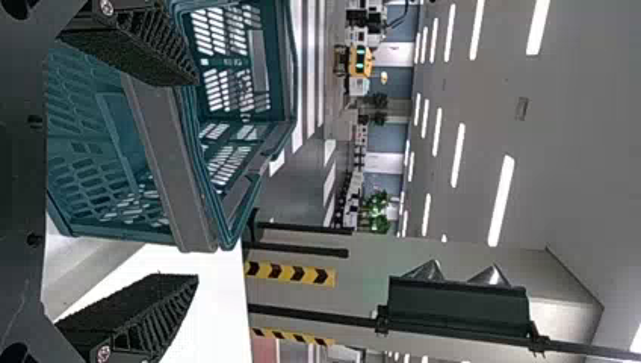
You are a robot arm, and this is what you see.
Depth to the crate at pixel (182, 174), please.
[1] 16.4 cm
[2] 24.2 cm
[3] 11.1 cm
2
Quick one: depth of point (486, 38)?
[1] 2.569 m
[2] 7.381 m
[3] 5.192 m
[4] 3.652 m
3
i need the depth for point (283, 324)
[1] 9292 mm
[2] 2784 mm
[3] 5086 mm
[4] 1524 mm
2
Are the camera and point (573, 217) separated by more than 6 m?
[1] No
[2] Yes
1
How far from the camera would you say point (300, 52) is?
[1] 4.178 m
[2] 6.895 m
1
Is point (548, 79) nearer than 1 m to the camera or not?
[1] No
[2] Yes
1
